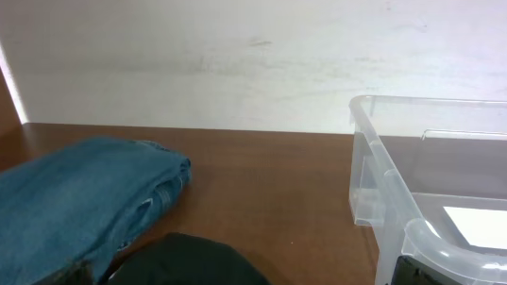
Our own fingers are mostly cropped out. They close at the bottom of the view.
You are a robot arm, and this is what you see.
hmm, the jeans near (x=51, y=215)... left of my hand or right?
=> Left, no doubt.
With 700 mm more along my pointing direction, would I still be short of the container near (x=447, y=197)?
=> no
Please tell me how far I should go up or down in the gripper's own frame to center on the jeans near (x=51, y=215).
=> The up/down offset of the jeans near (x=51, y=215) from the tool axis, in the gripper's frame, is 103 mm down.
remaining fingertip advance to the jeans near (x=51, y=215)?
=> Close to 176 mm.
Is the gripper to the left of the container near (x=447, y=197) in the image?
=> yes
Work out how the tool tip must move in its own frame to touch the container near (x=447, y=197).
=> Go 272 mm right, 147 mm down and 281 mm forward.
